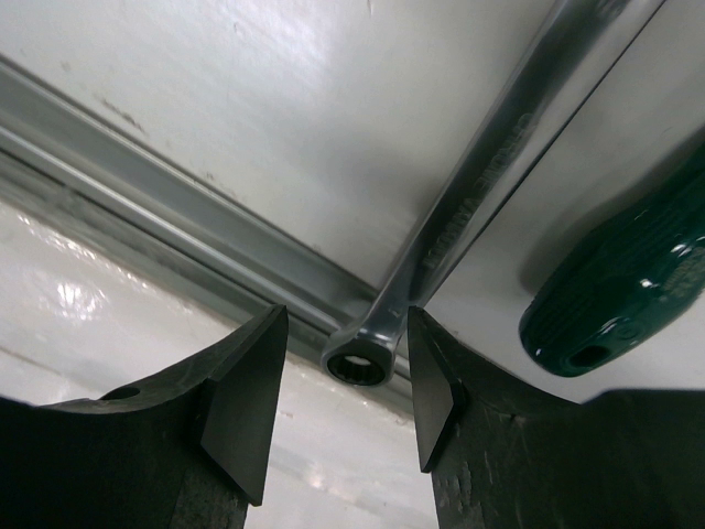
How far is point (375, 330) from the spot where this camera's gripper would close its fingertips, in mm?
20

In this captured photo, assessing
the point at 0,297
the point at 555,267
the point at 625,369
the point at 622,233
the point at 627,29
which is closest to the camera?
the point at 627,29

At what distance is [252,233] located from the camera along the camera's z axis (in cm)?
15.9

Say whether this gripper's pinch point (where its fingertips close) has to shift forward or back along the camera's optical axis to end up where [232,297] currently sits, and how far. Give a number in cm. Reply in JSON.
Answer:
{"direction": "forward", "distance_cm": 4.0}

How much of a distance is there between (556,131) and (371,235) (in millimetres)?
64

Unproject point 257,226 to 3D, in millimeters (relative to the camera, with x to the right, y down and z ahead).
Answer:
(-38, -13, 156)

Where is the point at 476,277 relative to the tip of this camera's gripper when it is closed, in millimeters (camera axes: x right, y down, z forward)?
(45, -14, 0)

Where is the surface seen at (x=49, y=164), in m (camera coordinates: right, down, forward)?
(-0.122, -0.038, 0.167)

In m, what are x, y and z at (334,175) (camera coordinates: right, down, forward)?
(-0.009, -0.026, 0.133)

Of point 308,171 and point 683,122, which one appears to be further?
point 308,171

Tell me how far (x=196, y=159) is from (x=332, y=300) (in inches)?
2.93

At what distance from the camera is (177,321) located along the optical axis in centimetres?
18.9

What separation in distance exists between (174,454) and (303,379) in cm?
14.3

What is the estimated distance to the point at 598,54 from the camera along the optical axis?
0.097m

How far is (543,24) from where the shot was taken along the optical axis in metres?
0.095

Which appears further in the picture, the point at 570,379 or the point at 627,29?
the point at 570,379

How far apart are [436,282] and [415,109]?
0.059 m

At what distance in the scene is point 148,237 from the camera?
6.95 inches

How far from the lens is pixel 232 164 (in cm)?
13.7

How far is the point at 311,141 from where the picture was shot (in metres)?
0.127

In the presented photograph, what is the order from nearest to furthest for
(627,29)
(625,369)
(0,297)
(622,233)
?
(627,29) → (622,233) → (625,369) → (0,297)

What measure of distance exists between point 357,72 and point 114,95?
7.6cm

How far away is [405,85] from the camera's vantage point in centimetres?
11.1

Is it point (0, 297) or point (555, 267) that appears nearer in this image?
point (555, 267)

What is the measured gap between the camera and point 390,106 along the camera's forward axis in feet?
0.377

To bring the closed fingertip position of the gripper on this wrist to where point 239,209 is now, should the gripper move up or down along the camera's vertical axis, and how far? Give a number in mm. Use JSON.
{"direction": "up", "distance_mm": 37}

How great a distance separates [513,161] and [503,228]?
0.025 metres
